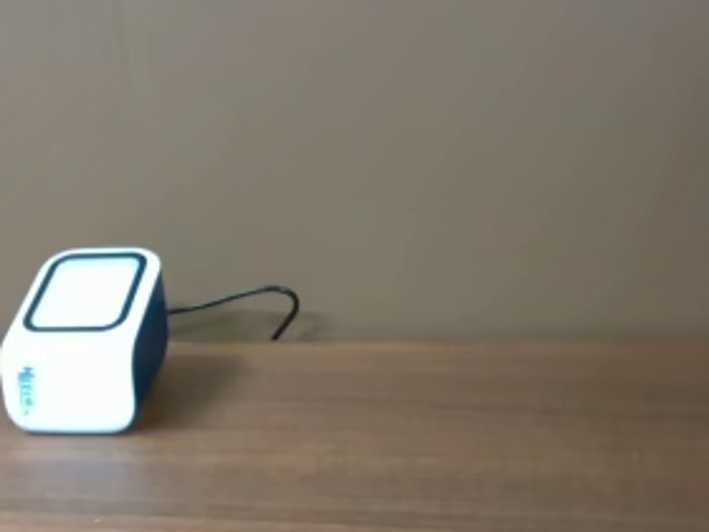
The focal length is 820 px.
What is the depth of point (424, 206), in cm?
59.5
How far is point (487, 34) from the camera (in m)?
0.541
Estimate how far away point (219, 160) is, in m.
0.603
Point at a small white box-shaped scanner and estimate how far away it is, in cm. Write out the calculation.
Location: (87, 340)
Edges: (3, 340), (165, 340)
Apparent size = 165 - 3 = 162 px
Actual size ≈ 10.3 cm
Depth = focal length * actual size / apparent size = 820 * 10.3 / 162 = 52.1 cm
